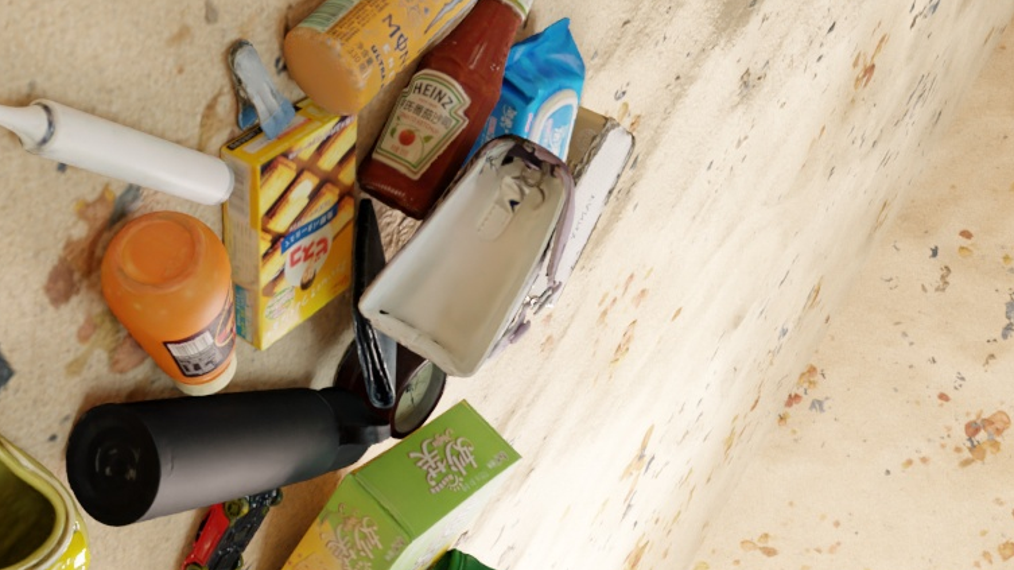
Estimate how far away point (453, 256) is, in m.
0.750
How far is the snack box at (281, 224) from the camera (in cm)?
74.6
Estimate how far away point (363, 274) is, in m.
0.838
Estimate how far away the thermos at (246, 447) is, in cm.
77.4
